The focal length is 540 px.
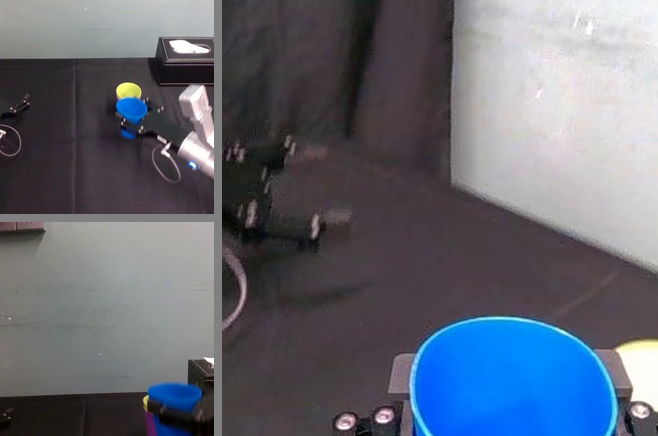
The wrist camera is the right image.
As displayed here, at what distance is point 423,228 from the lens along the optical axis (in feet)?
1.94

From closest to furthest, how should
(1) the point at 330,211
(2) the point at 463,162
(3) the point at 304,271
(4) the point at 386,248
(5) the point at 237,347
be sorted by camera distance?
1. (5) the point at 237,347
2. (3) the point at 304,271
3. (4) the point at 386,248
4. (1) the point at 330,211
5. (2) the point at 463,162

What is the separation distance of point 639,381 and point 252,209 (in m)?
0.27

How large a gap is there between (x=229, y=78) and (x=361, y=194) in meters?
0.28

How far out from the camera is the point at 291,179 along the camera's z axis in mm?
715

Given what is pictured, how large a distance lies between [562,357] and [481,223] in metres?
0.44

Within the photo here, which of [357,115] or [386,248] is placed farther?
[357,115]

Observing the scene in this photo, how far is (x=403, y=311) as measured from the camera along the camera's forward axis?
0.45 m

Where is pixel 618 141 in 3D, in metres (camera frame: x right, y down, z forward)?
(0.270, -0.116, 0.814)

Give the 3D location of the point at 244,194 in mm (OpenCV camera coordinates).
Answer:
(-135, -16, 386)

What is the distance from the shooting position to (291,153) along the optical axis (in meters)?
0.44

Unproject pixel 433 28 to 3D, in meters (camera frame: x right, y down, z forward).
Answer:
(-0.010, -0.303, 0.890)

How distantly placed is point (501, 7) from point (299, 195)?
19.62 inches

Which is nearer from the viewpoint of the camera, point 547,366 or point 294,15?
point 547,366

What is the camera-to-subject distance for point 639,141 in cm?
78.6

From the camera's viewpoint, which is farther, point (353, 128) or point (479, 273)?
point (353, 128)

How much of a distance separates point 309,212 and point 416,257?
16.3 cm

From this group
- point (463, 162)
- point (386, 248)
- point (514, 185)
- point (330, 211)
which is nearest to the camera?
point (386, 248)

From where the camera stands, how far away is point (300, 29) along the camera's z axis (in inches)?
32.45

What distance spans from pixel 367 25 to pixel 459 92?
24.8 cm

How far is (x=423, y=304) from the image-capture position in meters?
0.46

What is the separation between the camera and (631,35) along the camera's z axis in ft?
2.49

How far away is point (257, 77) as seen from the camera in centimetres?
81.7
